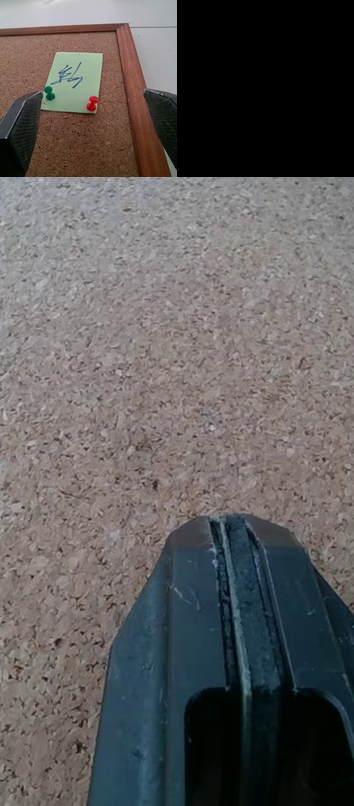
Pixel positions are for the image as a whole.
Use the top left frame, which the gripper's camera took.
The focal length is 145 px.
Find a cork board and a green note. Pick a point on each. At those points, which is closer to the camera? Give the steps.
Cork board: pixel (2, 66), depth ≈ 16.3 cm
Green note: pixel (73, 83), depth ≈ 13.8 cm
Depths: 13.8 < 16.3
Closer to the camera: green note
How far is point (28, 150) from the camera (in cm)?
7.0
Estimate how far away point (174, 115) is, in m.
0.069
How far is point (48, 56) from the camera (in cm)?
16.8
